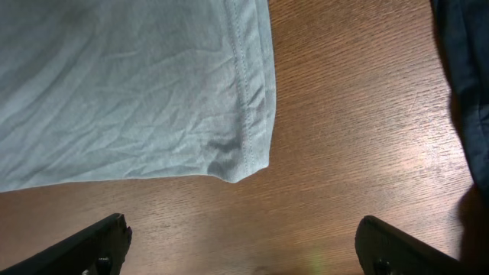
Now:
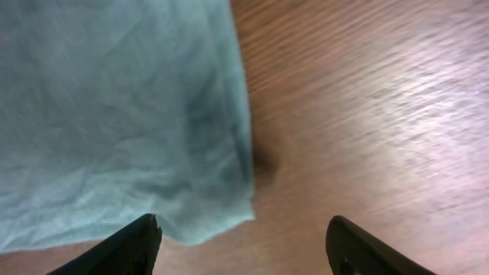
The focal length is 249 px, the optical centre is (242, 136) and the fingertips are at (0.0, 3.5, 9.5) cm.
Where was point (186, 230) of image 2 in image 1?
[230, 172]
